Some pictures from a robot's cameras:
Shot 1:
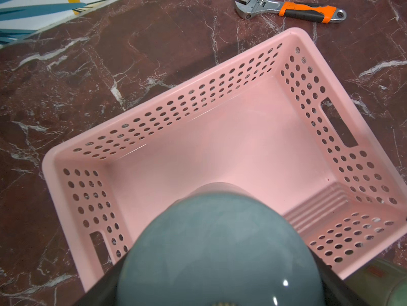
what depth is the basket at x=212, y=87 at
Roughly 23.6 cm.
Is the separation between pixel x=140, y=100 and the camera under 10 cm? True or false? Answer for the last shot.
False.
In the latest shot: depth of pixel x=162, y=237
Roughly 6.5 cm.
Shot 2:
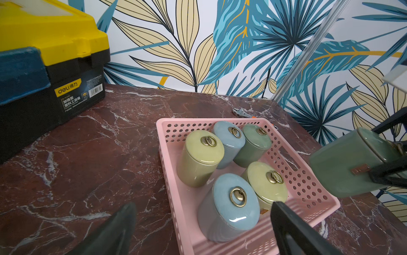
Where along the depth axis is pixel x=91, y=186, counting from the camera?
Roughly 24.4 cm.
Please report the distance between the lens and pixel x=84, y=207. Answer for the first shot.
Roughly 20.7 cm.
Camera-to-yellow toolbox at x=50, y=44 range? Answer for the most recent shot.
Roughly 21.7 cm.
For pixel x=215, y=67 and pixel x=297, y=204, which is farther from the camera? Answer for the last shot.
Pixel x=215, y=67.
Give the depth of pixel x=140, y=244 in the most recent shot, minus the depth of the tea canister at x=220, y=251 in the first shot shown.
15.5 cm.
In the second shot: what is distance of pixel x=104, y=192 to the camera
Roughly 24.4 cm.
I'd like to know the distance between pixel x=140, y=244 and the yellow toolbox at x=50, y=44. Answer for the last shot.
Roughly 31.4 cm.
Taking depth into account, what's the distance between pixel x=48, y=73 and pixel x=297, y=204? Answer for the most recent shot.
Roughly 56.8 cm.
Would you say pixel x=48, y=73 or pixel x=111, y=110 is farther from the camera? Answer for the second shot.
Pixel x=111, y=110.
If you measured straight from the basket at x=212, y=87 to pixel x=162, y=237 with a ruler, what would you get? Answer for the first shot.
Roughly 20.7 cm.
